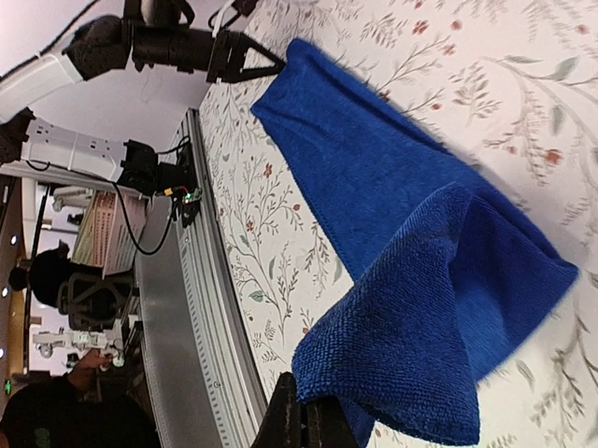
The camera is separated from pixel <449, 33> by 22 centimeters.
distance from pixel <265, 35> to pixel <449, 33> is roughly 35 centimeters
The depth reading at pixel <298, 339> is 32 centimeters.
